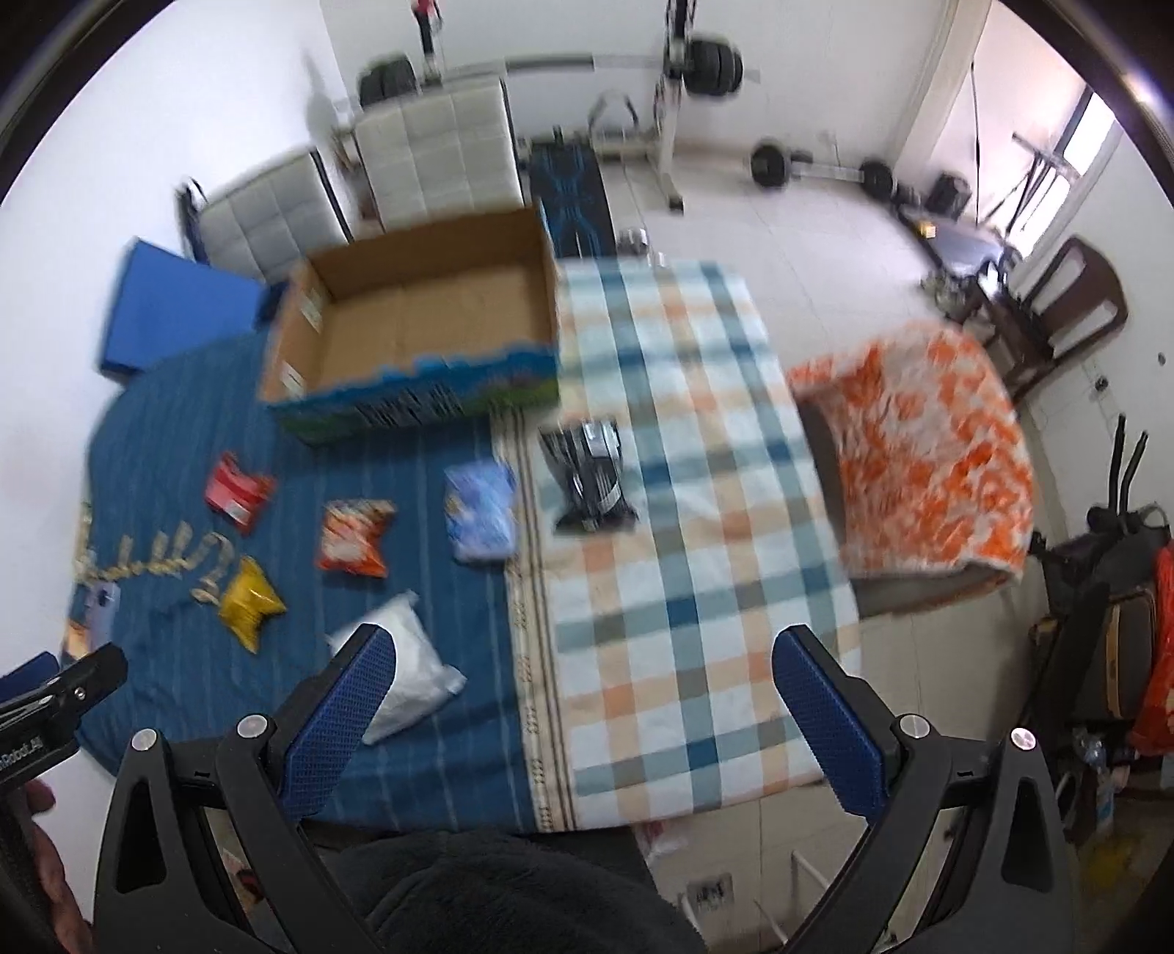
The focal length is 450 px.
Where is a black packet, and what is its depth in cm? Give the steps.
Pixel: (585, 459)
Endpoints: (579, 423), (597, 529)
Size in the image = sqrt((597 - 579)**2 + (529 - 423)**2) = 108 px
True size ~ 11.5 cm
Distance from the camera = focal length * true size / size in the image = 450 * 11.5 / 108 = 47.9 cm
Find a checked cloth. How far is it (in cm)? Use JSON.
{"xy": [654, 710], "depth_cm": 38.8}
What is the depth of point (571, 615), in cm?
42.1
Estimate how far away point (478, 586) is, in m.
0.431
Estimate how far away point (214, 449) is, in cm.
47.4
